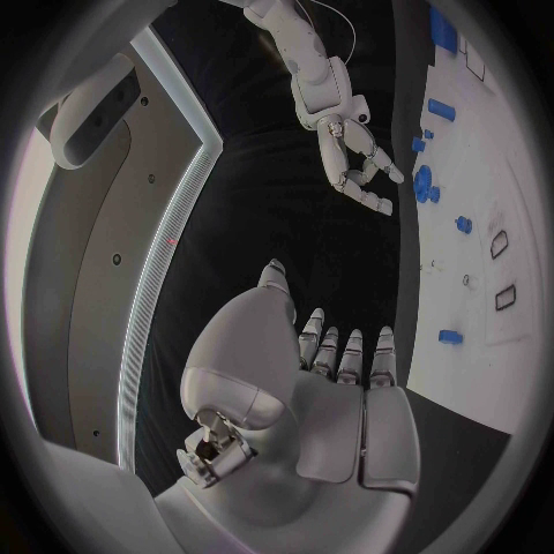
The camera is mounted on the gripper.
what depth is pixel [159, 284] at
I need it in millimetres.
Pixel [159, 284] sits about 1133 millimetres away.

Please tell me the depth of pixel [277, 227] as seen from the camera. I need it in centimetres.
That's 80.2 centimetres.

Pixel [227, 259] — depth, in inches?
About 34.8 inches from the camera.

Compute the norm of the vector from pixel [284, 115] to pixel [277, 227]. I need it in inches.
Best guess: 33.2 inches.

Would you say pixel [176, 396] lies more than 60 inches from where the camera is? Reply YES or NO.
NO.

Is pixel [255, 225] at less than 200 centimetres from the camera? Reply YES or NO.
YES.

